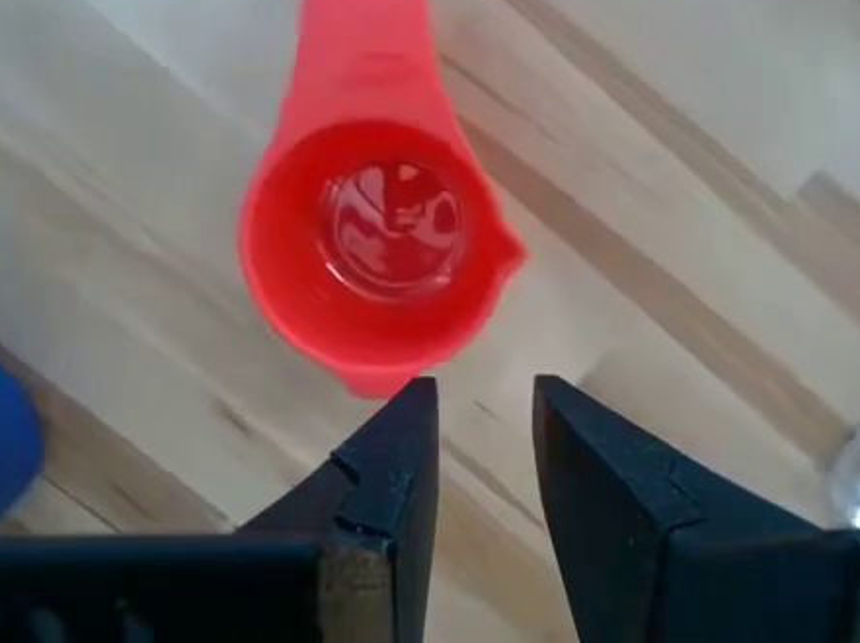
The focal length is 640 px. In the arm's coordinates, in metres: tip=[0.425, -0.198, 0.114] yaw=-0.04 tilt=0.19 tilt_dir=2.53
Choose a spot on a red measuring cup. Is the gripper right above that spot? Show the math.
Red measuring cup: pixel (371, 252)
Going straight down, the gripper lands at: (516, 263)
Offset right in the picture ≈ -0.049 m
Offset up in the picture ≈ 0.004 m
Picture right, in the arm's axes = (cos(yaw), sin(yaw)) = (cos(-0.04), sin(-0.04)) = (0.999, -0.040)
Picture up, in the arm's axes = (-sin(yaw), cos(yaw)) = (0.040, 0.999)
Move = offset right · picture right + offset up · picture up = -0.049 · (0.999, -0.040) + 0.004 · (0.040, 0.999) = (-0.049, 0.006) m
New position = tip + move = (0.425, -0.198) + (-0.049, 0.006) = (0.376, -0.192) m
Distance to move = √((-0.049)² + 0.006²) = 0.049 m
Lined up (within 0.02 m)? 0.049 ≥ 0.02, so no
